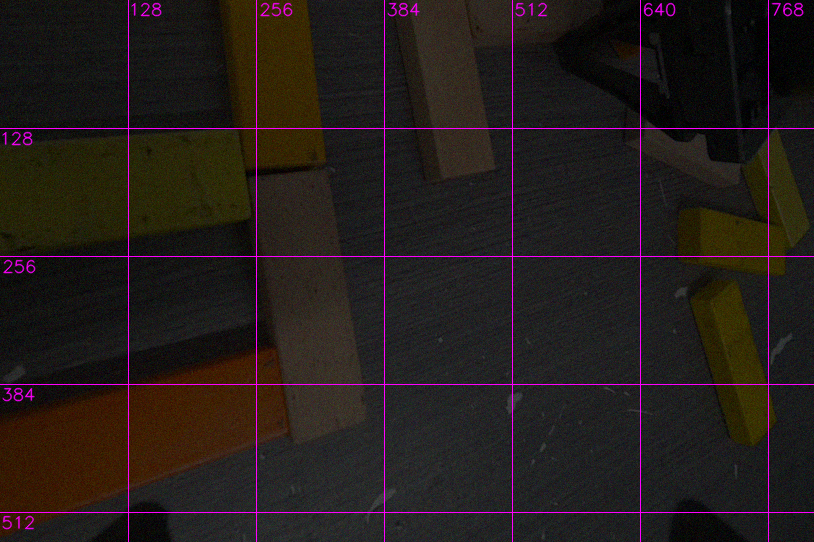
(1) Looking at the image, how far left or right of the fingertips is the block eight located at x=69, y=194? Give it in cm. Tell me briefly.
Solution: About 9.9 cm to the left, I think.
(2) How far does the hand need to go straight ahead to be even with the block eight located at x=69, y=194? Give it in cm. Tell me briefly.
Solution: Still 8.1 cm.
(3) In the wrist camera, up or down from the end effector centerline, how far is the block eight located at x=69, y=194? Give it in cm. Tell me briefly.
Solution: 3.1 cm up relative to the gripper axis.
